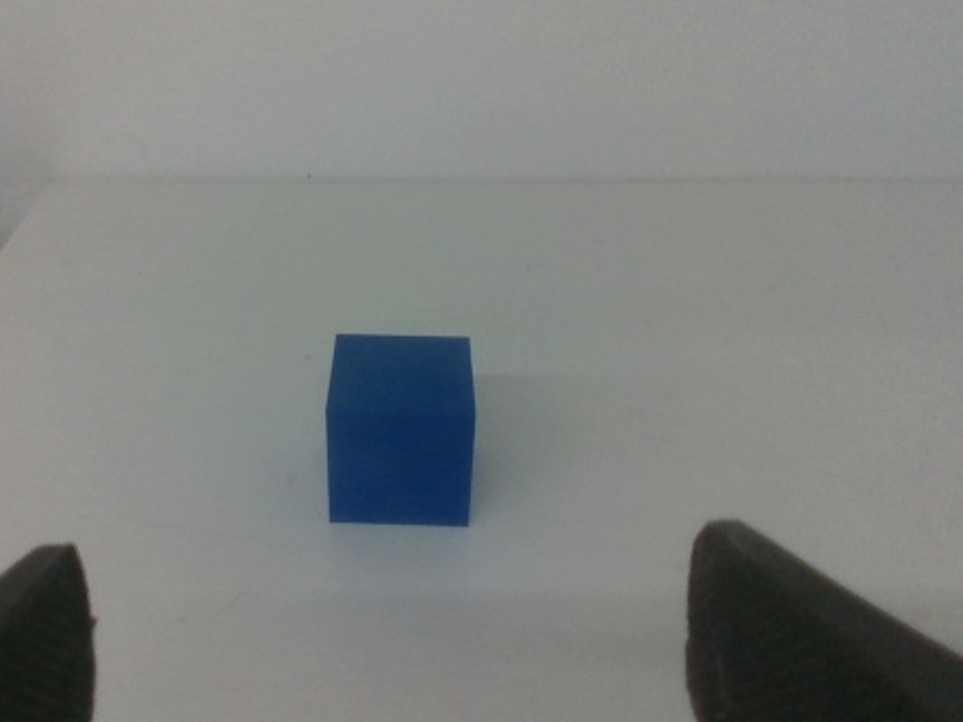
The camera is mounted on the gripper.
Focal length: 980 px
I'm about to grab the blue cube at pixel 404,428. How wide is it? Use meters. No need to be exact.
Something like 0.05 m.

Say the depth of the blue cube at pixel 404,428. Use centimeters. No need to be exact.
The blue cube at pixel 404,428 sits about 33 cm away.

